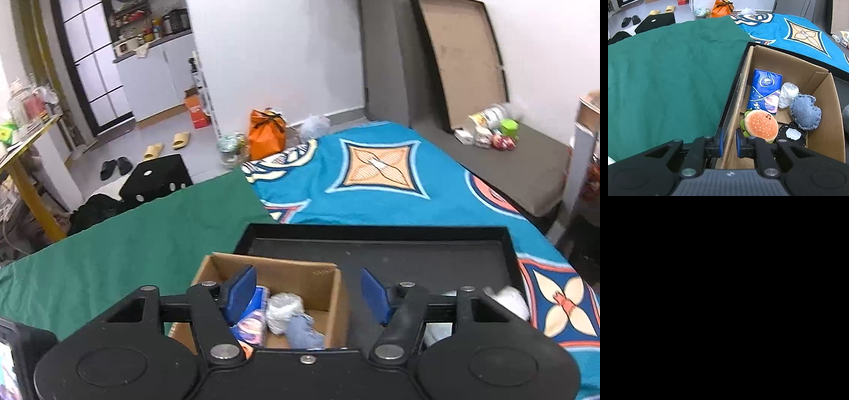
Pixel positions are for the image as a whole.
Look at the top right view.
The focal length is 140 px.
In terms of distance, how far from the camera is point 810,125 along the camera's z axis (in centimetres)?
18.8

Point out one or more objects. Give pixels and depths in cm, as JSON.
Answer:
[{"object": "burger plush", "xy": [760, 125], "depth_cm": 19.3}, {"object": "cardboard box", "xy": [827, 122], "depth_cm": 16.8}]

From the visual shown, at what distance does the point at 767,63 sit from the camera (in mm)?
213

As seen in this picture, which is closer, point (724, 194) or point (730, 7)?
point (724, 194)

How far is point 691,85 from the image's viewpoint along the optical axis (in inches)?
10.73

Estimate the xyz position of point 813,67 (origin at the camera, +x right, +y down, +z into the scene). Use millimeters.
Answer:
(135, -49, 193)

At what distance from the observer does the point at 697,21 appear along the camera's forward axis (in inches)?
16.45

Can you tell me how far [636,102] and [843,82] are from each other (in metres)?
0.515

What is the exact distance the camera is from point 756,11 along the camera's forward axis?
4.253 feet

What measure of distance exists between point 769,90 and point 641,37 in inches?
16.26

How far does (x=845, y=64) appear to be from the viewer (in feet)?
1.134

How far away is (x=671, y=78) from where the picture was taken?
281 mm

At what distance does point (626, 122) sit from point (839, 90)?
1.608 feet

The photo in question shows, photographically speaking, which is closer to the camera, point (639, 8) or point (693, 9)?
point (693, 9)

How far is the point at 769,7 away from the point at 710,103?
60.41 inches

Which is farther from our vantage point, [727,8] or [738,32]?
[727,8]

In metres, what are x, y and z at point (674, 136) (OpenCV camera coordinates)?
(-0.090, 0.063, 0.215)

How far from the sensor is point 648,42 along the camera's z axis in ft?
1.137
